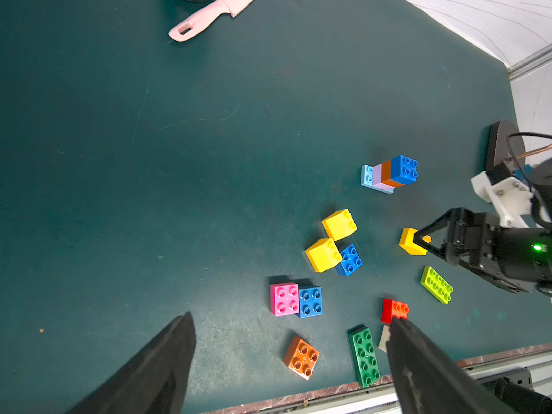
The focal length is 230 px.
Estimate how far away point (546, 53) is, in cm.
61.4
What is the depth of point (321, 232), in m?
0.329
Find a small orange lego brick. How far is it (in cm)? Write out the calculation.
Location: (301, 357)
Edges: (288, 349), (314, 366)
Span in pixels = √((314 − 288)² + (366 − 349)²) = 31 px
True span ≈ 3.8 cm
Depth = focal length × true span ÷ span in pixels = 230 × 3.8 ÷ 31 = 28.2 cm
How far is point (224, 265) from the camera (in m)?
0.271
